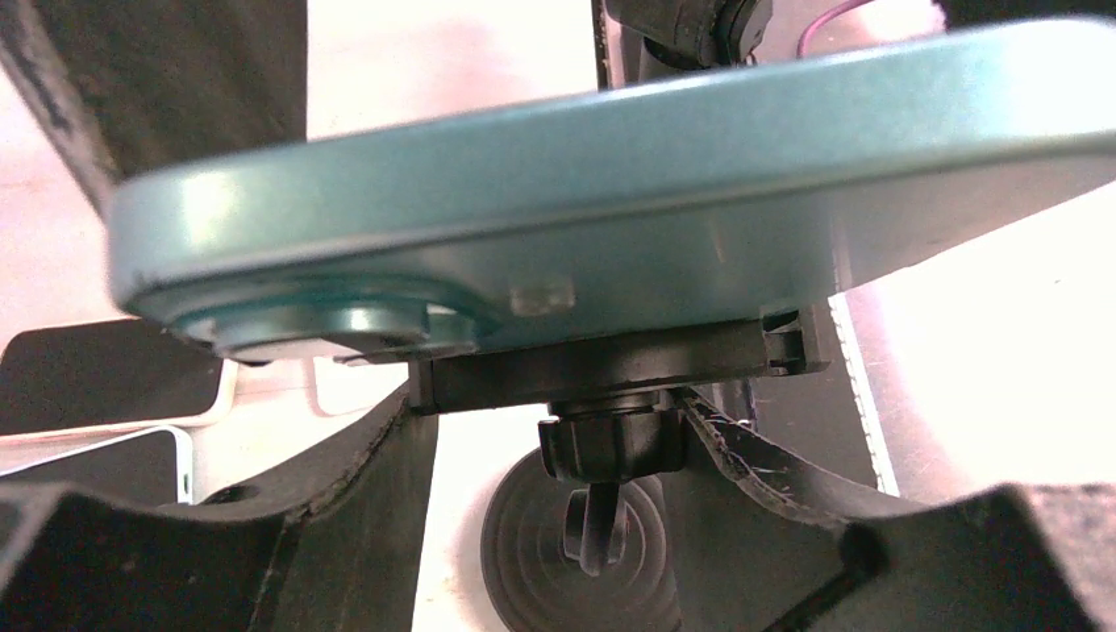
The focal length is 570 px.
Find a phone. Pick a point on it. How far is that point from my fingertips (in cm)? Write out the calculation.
Where the fingertips would meet: pixel (552, 385), depth ≈ 14.9 cm
Phone: pixel (137, 466), depth ≈ 31.6 cm
Ahead = object depth - fingertip depth = 31.6 - 14.9 = 16.7 cm
Right of the fingertips ≈ -23.7 cm
Down from the fingertips ≈ 6.6 cm
Straight-line distance = sqrt(ahead^2 + right^2 + down^2) = sqrt(16.7^2 + (-23.7)^2 + 6.6^2) = 29.7 cm
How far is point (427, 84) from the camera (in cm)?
45.5
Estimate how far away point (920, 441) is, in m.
0.311
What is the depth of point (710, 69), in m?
0.323
